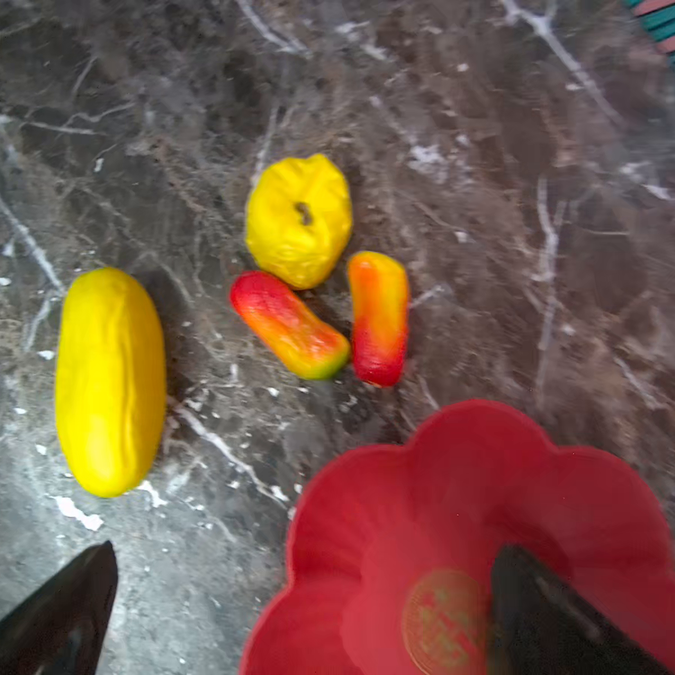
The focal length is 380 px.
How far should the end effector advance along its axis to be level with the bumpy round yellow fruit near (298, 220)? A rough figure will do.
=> 150mm.
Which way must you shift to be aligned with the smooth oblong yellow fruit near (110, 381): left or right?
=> Left.
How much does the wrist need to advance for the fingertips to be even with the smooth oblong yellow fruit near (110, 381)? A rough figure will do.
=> 106mm.
